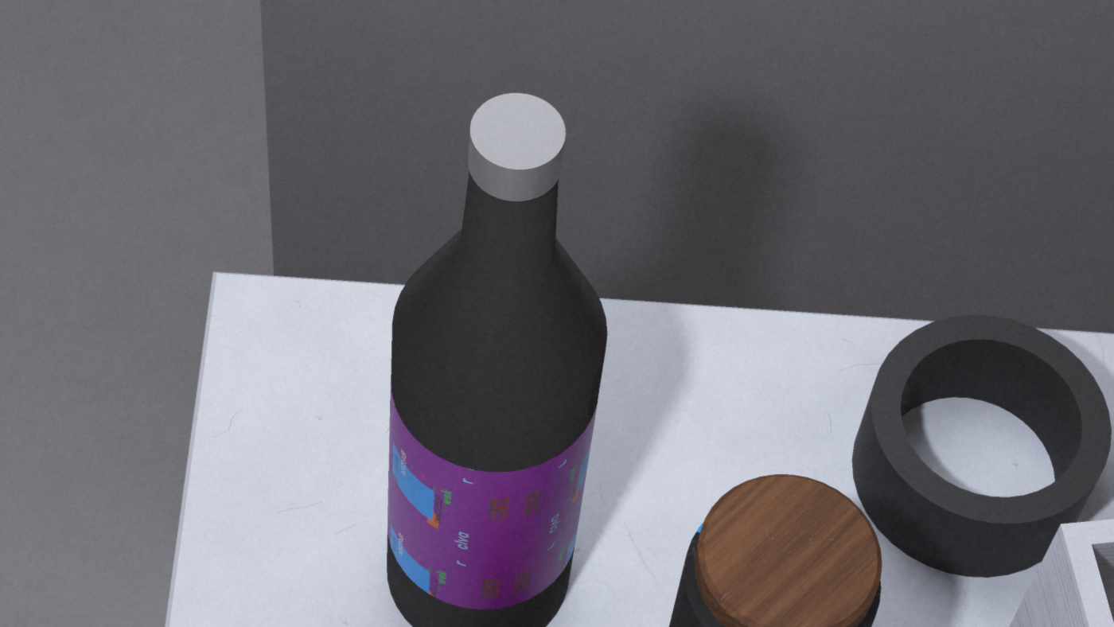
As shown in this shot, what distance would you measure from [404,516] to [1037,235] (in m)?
0.676

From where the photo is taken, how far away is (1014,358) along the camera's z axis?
106.0 centimetres

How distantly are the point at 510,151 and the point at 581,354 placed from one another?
0.107 m

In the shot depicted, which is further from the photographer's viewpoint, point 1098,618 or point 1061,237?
point 1061,237

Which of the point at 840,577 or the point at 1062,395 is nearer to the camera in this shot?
the point at 840,577

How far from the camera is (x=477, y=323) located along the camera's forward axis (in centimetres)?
83.5

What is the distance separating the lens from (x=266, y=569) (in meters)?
1.025

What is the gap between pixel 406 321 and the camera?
2.830 ft

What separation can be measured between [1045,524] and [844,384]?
0.120 metres

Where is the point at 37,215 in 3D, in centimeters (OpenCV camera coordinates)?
(-45.7, -8.6, 218.9)

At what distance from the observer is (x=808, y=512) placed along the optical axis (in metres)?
0.889

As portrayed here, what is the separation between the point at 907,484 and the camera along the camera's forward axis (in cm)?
101.3

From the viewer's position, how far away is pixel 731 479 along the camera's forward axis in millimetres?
1063

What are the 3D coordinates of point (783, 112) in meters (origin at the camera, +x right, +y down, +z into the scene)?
(0.129, -0.115, 1.420)

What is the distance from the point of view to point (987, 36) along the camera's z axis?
135.7cm

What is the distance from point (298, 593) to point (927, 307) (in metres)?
0.669

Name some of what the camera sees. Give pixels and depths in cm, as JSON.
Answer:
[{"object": "bottle", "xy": [493, 392], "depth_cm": 84.9}]
